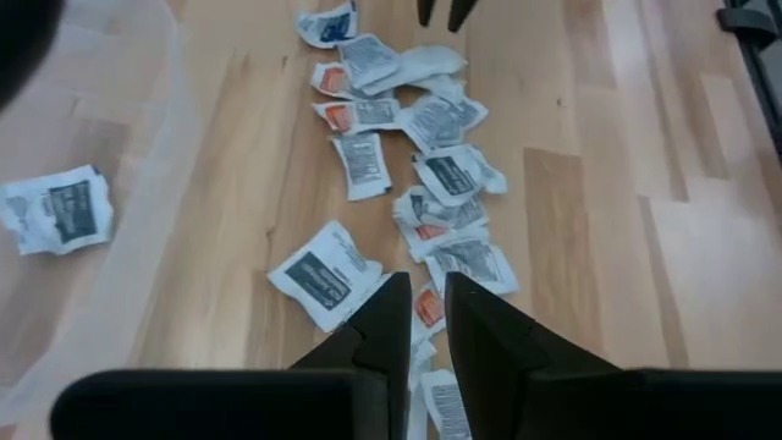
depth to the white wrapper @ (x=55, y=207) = 21.6 cm
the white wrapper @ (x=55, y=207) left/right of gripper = Left
